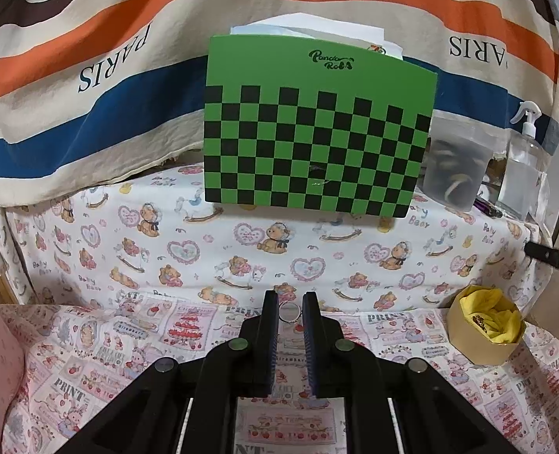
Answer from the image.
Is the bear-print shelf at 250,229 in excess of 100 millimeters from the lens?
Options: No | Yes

Yes

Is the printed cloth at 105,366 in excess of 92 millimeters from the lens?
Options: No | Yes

Yes

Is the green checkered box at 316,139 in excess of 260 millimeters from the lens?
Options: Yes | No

No

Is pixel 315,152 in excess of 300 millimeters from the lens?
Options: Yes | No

No

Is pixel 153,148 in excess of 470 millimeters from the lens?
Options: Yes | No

No

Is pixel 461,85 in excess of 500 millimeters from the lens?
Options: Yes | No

No

